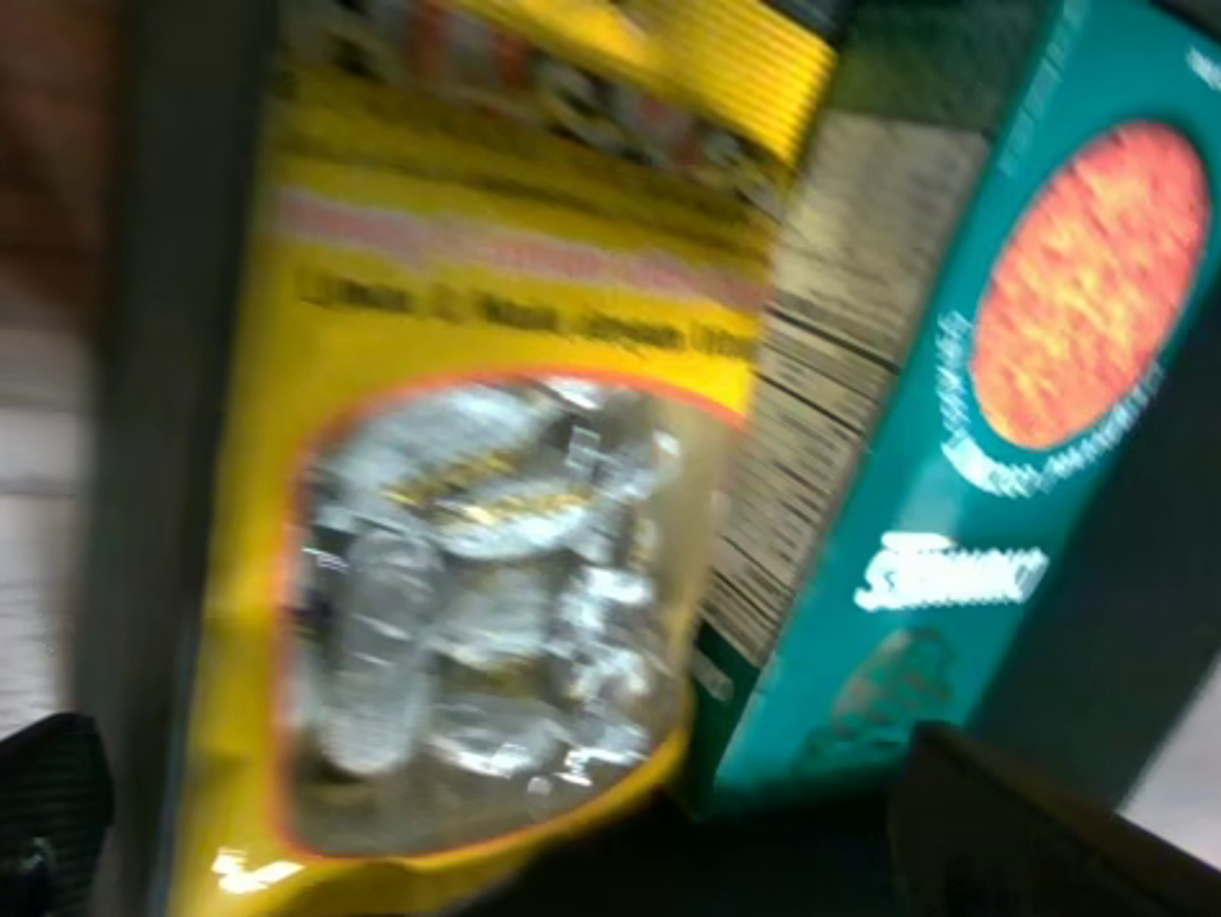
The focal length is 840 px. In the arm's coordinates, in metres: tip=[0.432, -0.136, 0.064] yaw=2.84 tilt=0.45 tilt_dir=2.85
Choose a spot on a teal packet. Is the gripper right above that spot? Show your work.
Teal packet: pixel (1057, 140)
Spot straight below the gripper: (312, 482)
Offset right in the image ≈ 0.115 m
Offset up in the image ≈ 0.062 m
Image right, in the arm's axes = (cos(yaw), sin(yaw)) = (cos(2.84), sin(2.84)) = (-0.955, 0.297)
Image up, in the arm's axes = (-sin(yaw), cos(yaw)) = (-0.297, -0.955)
Move = offset right × image right + offset up × image up = 0.115 × (-0.955, 0.297) + 0.062 × (-0.297, -0.955) = (-0.128, -0.025) m
Goal = tip + move = (0.432, -0.136) + (-0.128, -0.025) = (0.304, -0.161) m
Distance to move = √((-0.128)² + (-0.025)²) = 0.130 m
Lined up (within 0.02 m)? 0.130 ≥ 0.02, so no
